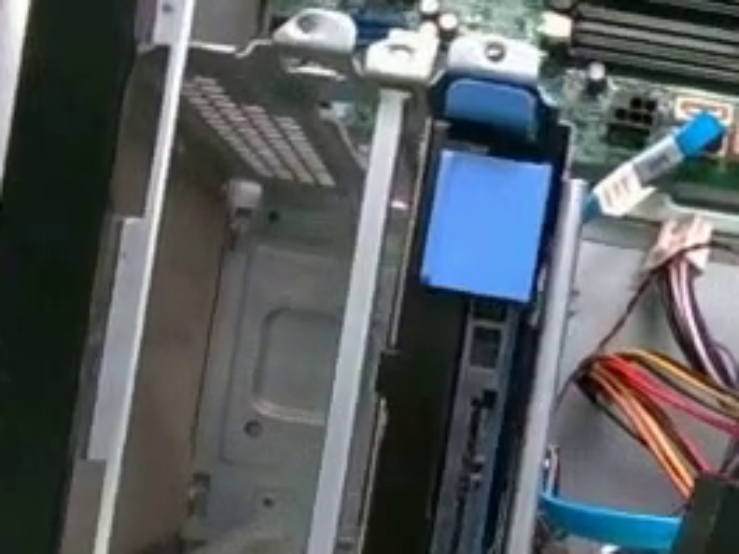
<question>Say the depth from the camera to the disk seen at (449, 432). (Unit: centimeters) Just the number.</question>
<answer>21.1</answer>
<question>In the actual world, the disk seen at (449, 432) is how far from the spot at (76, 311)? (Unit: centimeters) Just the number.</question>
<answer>7.1</answer>
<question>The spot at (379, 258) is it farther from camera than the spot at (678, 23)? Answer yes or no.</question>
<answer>No</answer>
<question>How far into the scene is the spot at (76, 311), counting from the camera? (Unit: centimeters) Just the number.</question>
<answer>20.0</answer>
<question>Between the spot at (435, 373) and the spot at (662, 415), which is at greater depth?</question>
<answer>spot at (662, 415)</answer>
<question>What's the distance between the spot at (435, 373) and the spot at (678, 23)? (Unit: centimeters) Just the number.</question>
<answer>18.5</answer>
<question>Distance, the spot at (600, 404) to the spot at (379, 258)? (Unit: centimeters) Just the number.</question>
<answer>14.1</answer>
